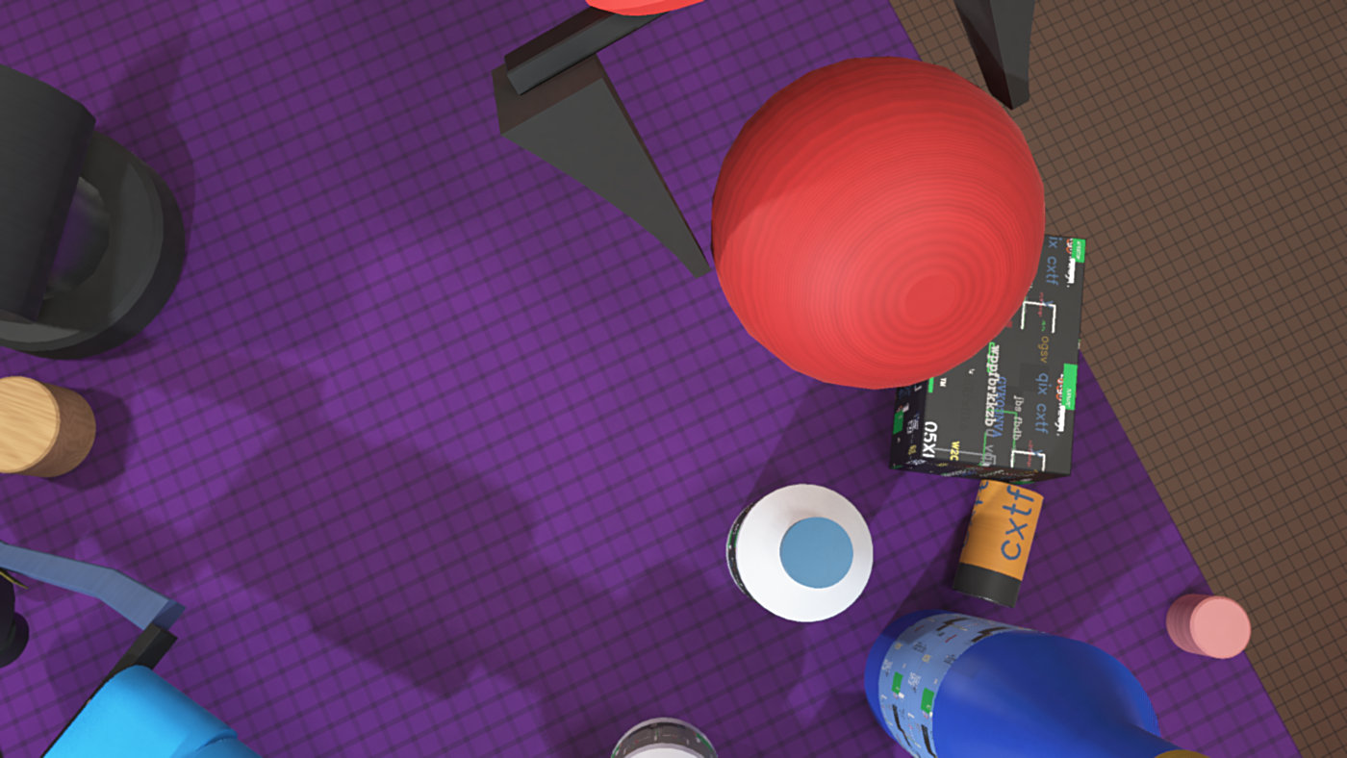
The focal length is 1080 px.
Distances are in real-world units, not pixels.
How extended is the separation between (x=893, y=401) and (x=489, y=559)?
0.788 feet

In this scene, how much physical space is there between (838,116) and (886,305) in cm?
4.3

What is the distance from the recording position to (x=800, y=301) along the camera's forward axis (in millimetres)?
245

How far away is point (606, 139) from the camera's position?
23.3 cm

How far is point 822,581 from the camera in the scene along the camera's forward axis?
0.453 meters

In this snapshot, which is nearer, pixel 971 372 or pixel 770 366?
pixel 971 372

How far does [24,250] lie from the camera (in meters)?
0.496

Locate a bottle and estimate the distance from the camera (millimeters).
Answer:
[800, 552], 455 millimeters

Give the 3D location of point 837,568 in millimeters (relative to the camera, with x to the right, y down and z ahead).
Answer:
(69, 80, 454)

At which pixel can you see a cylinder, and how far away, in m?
(1208, 625), 0.557 m

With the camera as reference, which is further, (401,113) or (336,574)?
(401,113)

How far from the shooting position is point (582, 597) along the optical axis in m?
0.587

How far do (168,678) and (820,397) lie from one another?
0.385 m

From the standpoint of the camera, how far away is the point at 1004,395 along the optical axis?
0.526m

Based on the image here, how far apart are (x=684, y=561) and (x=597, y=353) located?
125 mm

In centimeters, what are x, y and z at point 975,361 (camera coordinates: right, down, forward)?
(14.8, -0.9, 52.8)

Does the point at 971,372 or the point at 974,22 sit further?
the point at 971,372

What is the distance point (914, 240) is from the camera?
9.22 inches

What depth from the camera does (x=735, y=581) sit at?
581 millimetres
